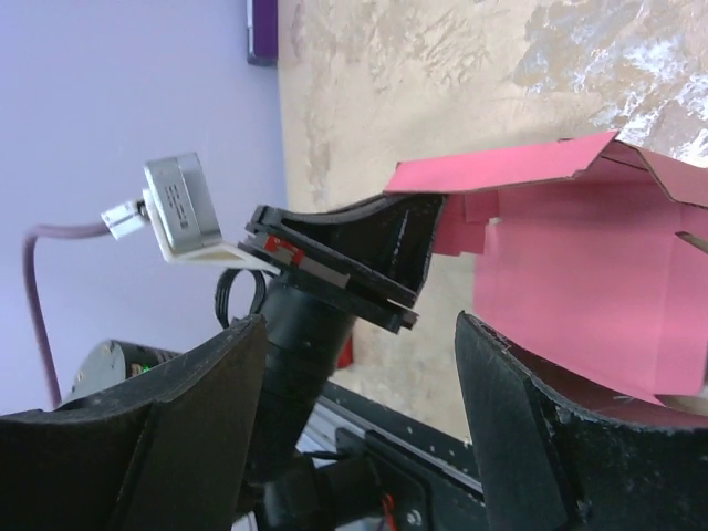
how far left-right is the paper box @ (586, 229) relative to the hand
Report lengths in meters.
Maybe 0.129 m to the right.
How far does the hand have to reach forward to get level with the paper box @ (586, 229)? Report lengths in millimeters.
That'd be 95 mm.
